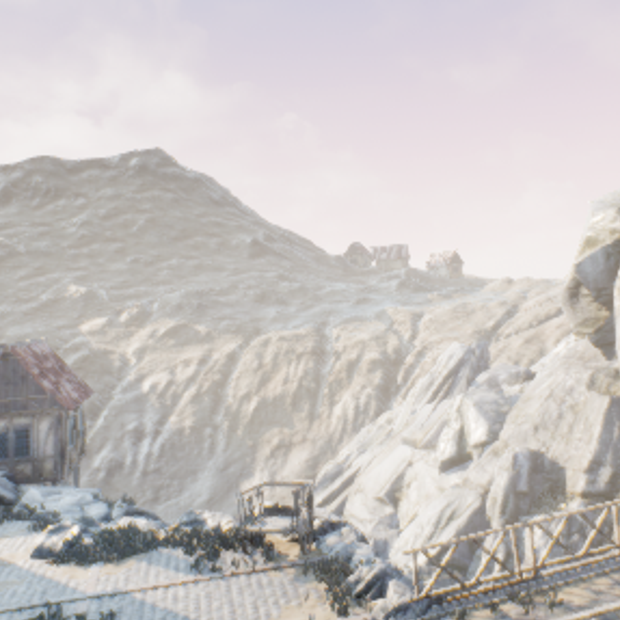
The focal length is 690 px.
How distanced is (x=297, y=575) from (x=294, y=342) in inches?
2221

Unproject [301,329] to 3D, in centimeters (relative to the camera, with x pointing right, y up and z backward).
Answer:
(-72, -189, -7958)

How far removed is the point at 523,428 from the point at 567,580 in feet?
81.0

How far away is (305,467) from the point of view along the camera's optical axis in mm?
55705

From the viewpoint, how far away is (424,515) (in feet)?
130

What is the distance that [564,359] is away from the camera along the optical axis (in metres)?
42.0

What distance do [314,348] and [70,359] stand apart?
2527cm

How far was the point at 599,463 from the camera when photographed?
3365 centimetres

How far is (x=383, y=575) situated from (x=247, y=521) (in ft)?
14.1

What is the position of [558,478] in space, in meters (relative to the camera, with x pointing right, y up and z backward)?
(12.70, -8.38, -35.50)

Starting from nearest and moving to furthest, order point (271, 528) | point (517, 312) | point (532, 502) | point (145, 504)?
point (271, 528) → point (532, 502) → point (145, 504) → point (517, 312)

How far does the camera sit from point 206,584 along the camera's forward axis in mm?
17968

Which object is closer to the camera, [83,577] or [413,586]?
[413,586]

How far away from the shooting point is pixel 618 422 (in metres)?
34.1

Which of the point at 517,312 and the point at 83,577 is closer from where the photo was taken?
the point at 83,577

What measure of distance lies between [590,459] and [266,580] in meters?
21.9

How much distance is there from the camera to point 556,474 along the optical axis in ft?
117

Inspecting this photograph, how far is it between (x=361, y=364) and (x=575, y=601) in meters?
52.3

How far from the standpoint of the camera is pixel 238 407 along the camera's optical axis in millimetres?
64278

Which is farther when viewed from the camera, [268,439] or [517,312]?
[517,312]

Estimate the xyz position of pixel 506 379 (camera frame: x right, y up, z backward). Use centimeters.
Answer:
(1324, -443, -4617)

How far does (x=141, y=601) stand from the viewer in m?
17.3

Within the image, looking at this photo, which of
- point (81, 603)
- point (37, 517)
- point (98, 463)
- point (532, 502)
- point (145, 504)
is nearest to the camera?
point (81, 603)
